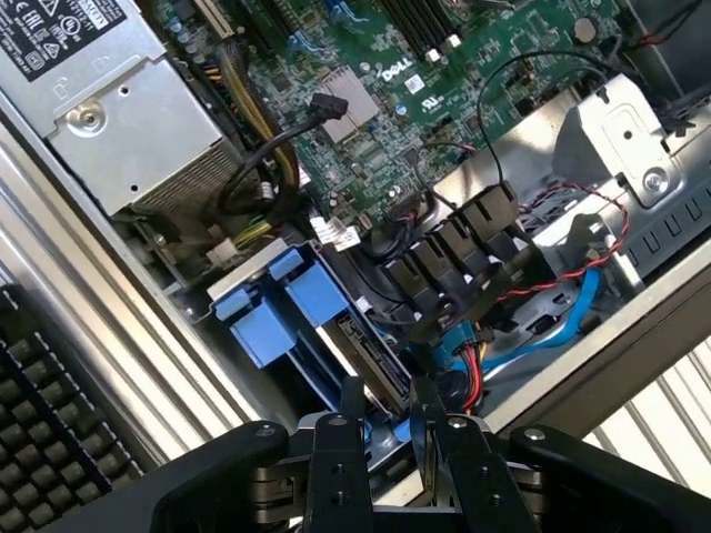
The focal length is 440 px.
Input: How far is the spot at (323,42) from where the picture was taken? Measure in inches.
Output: about 13.5 inches
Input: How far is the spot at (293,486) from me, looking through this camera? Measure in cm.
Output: about 10.0 centimetres
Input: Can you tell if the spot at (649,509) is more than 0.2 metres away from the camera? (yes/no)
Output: no
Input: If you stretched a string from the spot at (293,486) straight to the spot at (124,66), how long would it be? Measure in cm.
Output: about 18.8 centimetres
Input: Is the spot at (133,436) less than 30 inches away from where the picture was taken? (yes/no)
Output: yes
